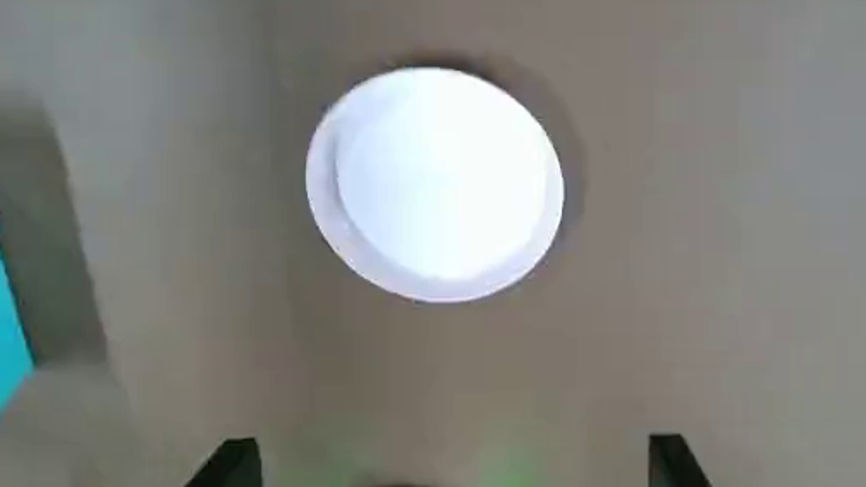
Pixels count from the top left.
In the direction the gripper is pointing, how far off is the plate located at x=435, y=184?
33.7 cm

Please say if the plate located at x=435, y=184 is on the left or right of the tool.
left

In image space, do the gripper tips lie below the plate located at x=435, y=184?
yes

